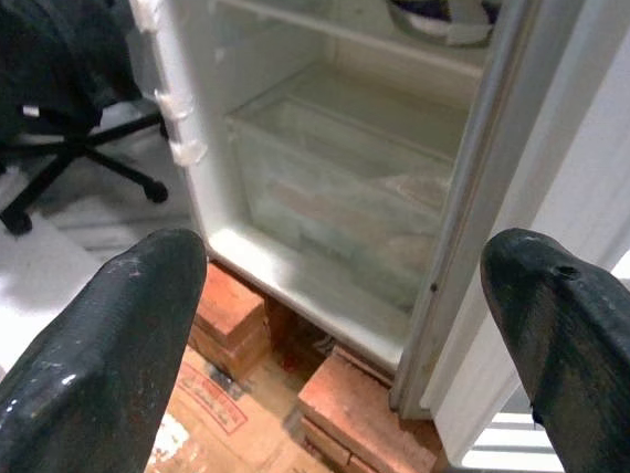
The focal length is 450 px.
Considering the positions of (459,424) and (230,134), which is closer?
(459,424)

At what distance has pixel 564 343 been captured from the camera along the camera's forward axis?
0.070 m

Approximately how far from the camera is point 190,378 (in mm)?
895

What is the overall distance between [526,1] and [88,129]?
95.5 centimetres

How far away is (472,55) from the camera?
0.421 meters

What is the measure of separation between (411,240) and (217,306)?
375 mm

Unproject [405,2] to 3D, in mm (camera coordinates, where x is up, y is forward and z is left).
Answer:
(240, 450, -93)

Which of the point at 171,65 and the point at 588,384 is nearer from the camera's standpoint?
the point at 588,384

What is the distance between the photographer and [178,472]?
2.562 ft

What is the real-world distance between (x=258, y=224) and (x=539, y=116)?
62.1 cm

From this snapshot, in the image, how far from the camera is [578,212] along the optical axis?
25.1 centimetres

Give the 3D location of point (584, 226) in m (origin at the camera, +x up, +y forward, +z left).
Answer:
(0.006, 0.250, -0.152)

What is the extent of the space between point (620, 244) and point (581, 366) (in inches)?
8.35

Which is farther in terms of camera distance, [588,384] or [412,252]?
[412,252]

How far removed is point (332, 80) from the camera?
804mm

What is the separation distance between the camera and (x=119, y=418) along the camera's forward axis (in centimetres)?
6.3

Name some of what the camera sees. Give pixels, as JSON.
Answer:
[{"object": "clear shelf", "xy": [337, 30]}]

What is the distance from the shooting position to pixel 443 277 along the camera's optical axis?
0.404 metres
